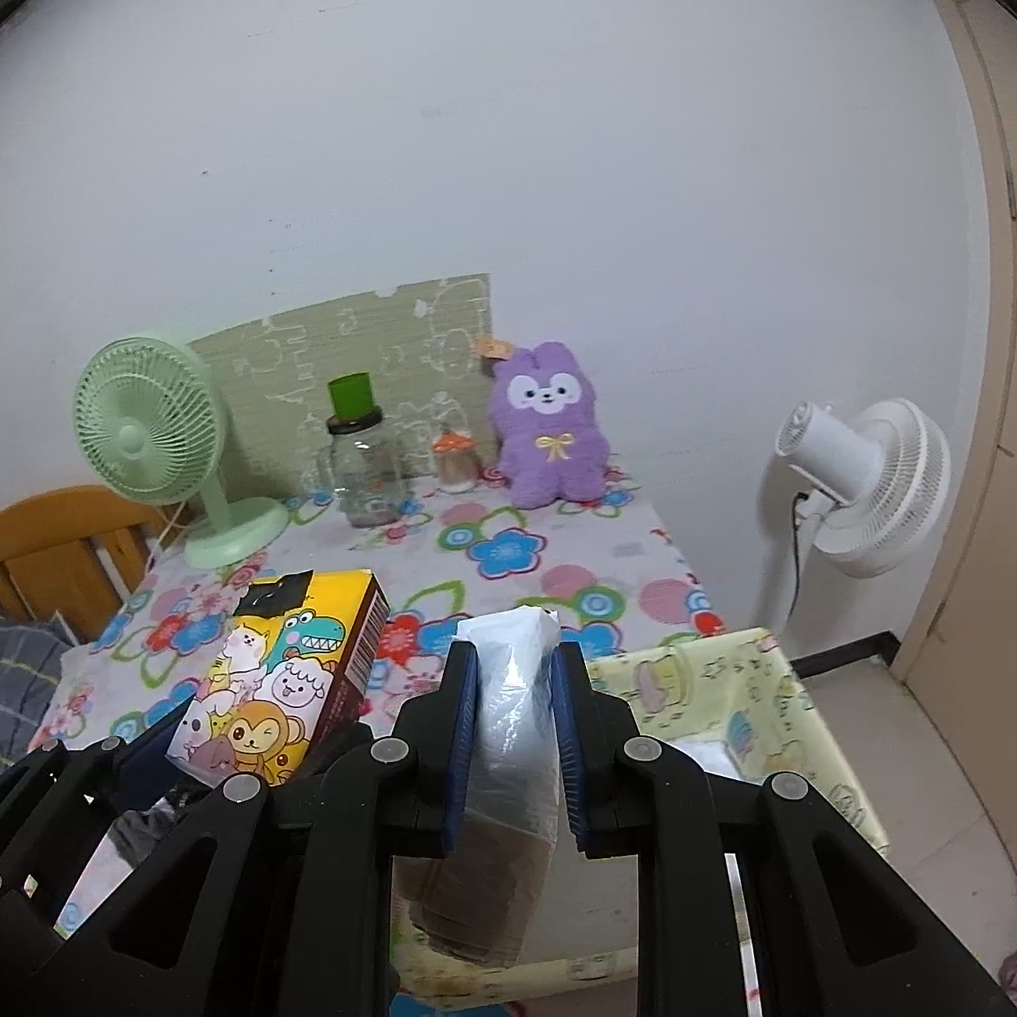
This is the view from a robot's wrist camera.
(1) Would the cartoon tissue pack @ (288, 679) be in the half of this photo touching the neighbouring image if the neighbour went on the left?
A: no
B: yes
Solution: B: yes
(2) If this photo were flipped top to bottom, would the white fan appear to the right or left of the purple plush bunny?
A: right
B: left
Solution: A: right
(3) With only rightward moves allowed in the camera's view, which of the white fan or the purple plush bunny should be moved to close the gap between them?
A: the purple plush bunny
B: the white fan
Solution: A: the purple plush bunny
(4) Scanning the photo from its right edge to its left, does the centre come before or after the cartoon tissue pack?
A: after
B: before
Solution: B: before
(5) Suppose you skip the white fan except when it is farther from the camera than the cartoon tissue pack. Do you skip the white fan?
A: no
B: yes
Solution: A: no
(6) Suppose someone insists the cartoon tissue pack is not closer to the camera than the purple plush bunny. Are they wrong or right?
A: wrong
B: right
Solution: A: wrong
